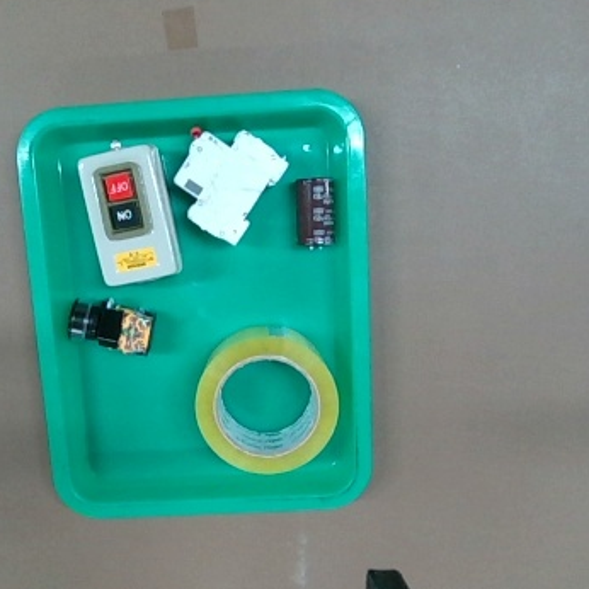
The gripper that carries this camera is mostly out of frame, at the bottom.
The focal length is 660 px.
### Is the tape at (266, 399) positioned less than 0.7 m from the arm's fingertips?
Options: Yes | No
Yes

